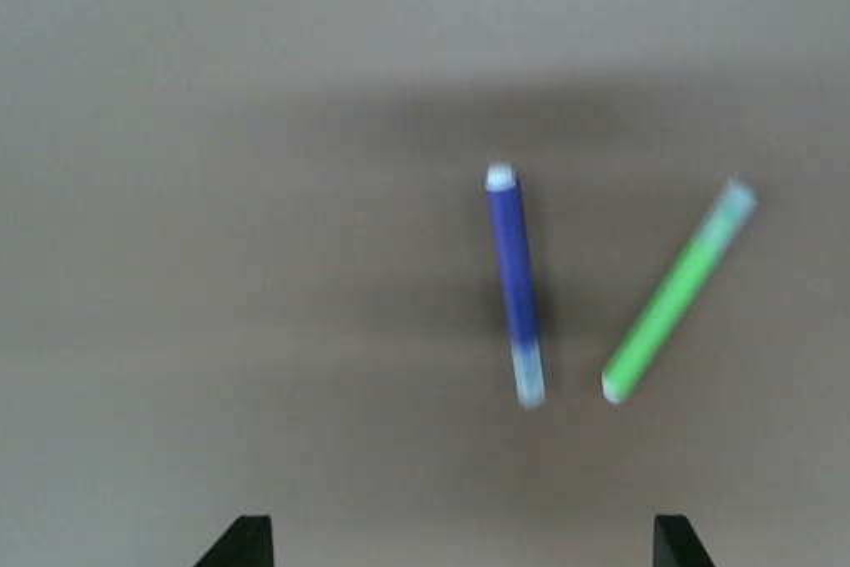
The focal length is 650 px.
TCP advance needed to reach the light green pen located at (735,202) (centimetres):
15.8
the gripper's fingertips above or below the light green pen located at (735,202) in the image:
below
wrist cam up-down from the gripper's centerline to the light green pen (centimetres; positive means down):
-8.9
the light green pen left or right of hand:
right
